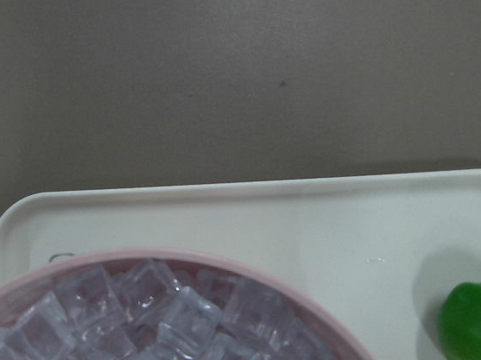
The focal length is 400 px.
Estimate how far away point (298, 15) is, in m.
0.239
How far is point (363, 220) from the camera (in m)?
0.233
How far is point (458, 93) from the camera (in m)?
0.237
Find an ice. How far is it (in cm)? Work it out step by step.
Location: (86, 296)
Edge pixels: (66, 313), (113, 293)
Size in pixels = √((113 - 66)² + (313 - 293)²) = 51 px
True size ≈ 2.1 cm
Distance from the camera = focal length · true size / size in pixels = 400 · 2.1 / 51 = 16.5 cm
